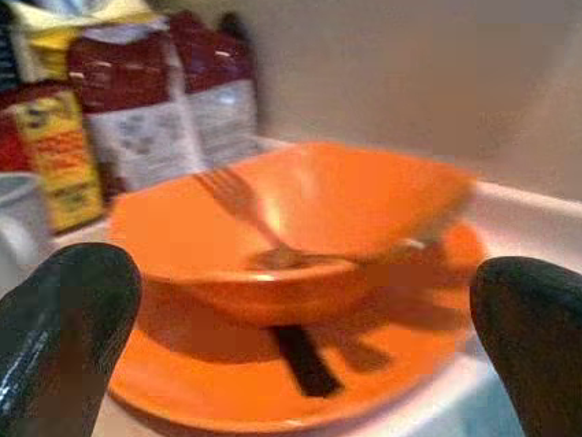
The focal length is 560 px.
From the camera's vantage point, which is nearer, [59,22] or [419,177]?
[419,177]

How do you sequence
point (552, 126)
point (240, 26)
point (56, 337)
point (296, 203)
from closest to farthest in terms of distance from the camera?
point (56, 337)
point (552, 126)
point (296, 203)
point (240, 26)

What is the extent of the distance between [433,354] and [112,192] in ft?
1.181

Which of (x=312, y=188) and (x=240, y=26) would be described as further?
(x=240, y=26)

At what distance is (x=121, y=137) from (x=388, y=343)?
12.52 inches

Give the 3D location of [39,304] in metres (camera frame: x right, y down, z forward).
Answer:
(-0.033, 0.011, 0.070)

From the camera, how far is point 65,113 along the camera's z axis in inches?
18.32

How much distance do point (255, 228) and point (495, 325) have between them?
27.6 centimetres

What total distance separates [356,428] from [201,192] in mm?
189

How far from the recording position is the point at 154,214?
334mm

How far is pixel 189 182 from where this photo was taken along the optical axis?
14.36 inches

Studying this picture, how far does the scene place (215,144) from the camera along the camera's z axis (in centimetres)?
53.1

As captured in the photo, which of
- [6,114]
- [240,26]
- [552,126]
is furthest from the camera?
[240,26]

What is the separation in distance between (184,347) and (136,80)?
28.3cm

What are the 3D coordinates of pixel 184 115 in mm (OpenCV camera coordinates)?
(-98, -94, 505)

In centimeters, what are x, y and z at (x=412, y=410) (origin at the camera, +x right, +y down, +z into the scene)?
(5.1, 8.1, 23.6)

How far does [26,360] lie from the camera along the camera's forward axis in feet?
0.203

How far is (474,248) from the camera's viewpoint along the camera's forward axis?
0.324 metres

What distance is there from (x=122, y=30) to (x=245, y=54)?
117 millimetres

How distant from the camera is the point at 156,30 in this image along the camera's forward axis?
484 mm

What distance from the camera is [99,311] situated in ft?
0.268

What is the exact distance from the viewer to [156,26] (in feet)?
1.586

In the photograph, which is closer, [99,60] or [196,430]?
[196,430]
